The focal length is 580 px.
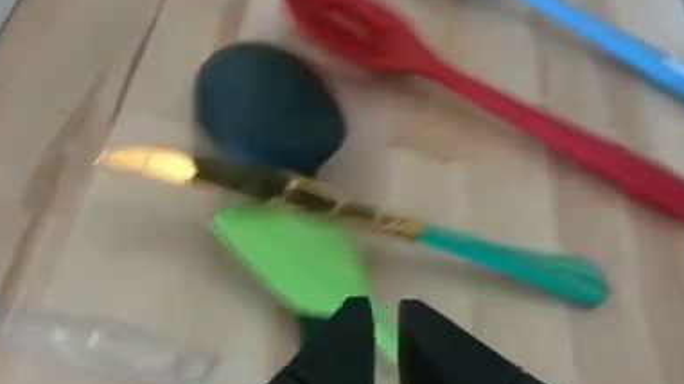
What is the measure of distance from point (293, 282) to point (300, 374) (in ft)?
0.51

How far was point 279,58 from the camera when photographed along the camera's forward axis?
0.997 feet

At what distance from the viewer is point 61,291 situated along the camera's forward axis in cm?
22.1

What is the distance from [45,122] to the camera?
0.26m

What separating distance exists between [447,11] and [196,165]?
22.1 centimetres

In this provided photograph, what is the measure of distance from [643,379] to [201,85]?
246 millimetres

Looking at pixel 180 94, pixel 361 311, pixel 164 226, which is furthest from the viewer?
pixel 180 94

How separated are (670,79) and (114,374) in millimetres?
364

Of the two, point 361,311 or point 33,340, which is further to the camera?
point 33,340

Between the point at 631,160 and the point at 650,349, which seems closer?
the point at 650,349

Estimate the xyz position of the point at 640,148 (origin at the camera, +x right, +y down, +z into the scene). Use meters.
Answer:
(0.175, -0.026, 0.344)

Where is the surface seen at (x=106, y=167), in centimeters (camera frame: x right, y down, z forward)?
(-10.4, -1.1, 25.6)

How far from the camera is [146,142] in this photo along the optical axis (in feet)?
0.88

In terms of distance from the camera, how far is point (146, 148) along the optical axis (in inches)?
10.52

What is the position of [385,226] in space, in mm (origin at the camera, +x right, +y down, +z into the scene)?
(18, 15, 251)

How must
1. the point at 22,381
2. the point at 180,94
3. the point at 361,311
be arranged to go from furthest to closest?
the point at 180,94
the point at 22,381
the point at 361,311

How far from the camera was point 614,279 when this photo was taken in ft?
0.94

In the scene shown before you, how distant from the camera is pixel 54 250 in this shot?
0.23 m

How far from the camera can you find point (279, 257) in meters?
0.23

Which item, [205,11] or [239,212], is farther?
[205,11]

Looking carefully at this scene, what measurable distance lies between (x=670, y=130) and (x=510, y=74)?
4.14 inches

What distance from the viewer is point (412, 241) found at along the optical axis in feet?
0.88

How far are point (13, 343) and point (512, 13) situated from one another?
0.34m
